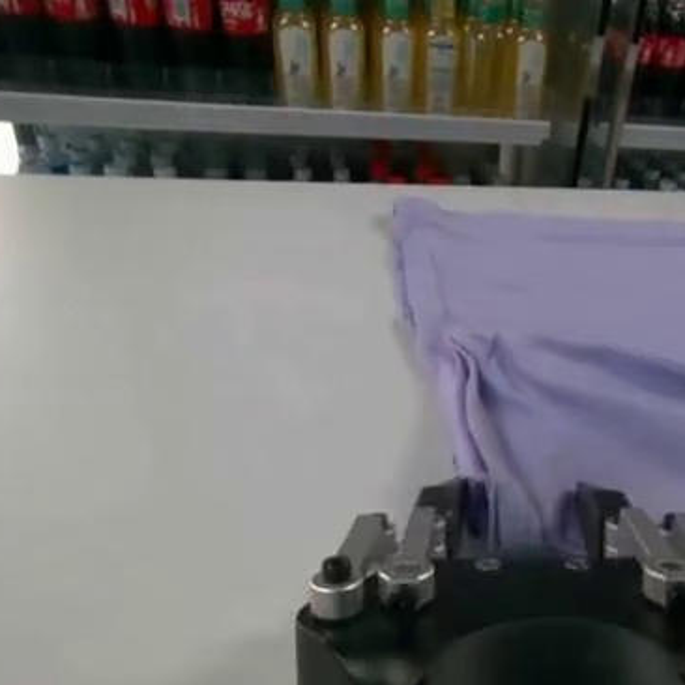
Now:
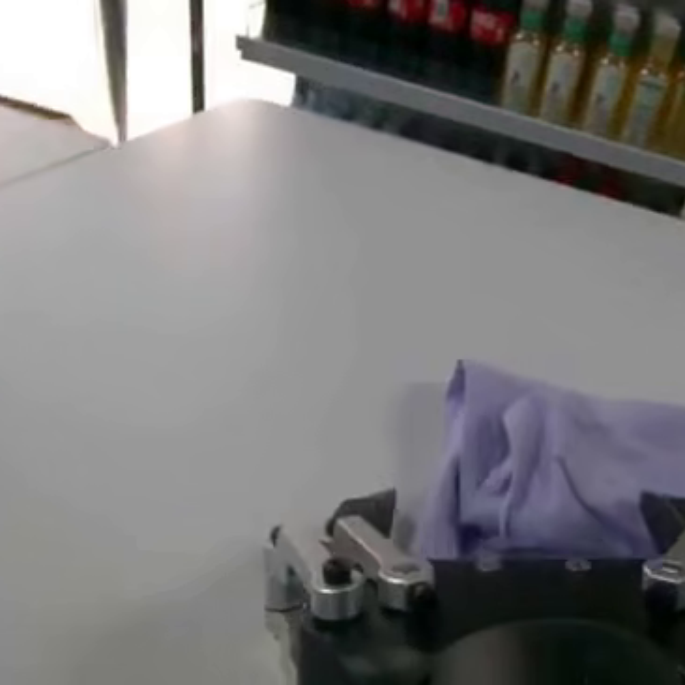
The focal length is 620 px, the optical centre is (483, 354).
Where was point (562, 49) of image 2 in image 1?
[337, 25]
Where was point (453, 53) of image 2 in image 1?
[209, 54]
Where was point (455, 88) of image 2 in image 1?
[226, 96]
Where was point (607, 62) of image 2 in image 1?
[389, 30]
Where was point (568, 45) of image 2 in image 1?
[342, 20]
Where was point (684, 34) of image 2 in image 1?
out of view
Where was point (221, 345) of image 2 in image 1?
[115, 620]
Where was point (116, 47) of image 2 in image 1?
out of view
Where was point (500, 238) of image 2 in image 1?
[395, 279]
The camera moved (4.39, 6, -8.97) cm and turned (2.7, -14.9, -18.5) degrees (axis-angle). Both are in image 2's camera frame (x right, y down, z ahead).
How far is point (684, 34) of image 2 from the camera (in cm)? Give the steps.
In image 1: out of view, so can't triangulate
Depth by eye ≈ 103.3 cm
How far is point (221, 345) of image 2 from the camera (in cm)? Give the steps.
In image 1: (115, 620)
Lens distortion: small
Corrected for the turn = (115, 620) rotated by (-2.7, 14.9, 18.5) degrees = (242, 527)
Parallax in y = 527 - 345 = 182 px
Pixels from centre = 527 - 354 = 173 px
Depth = (focal length × move down - pixels from centre × move ahead) / parallax = (620 × 6 - 173 × (-8.97)) / 182 = (3720 - (-1551.81)) / 182 = 5271.81 / 182 = 29.0 cm
